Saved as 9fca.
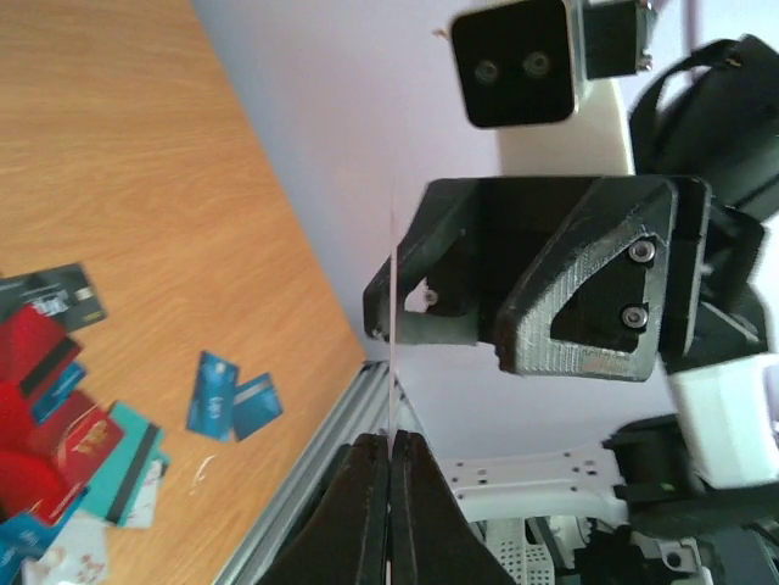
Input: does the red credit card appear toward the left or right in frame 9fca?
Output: Left.
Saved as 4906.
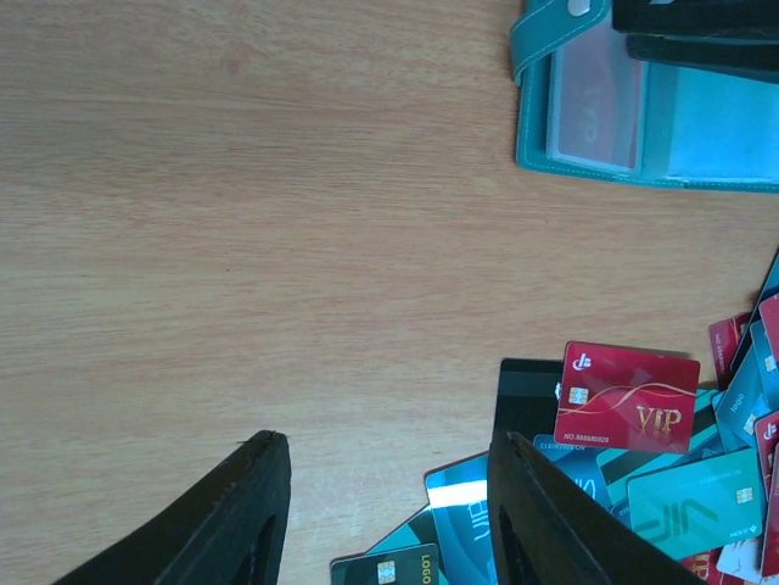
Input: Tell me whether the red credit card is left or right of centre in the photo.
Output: Right.
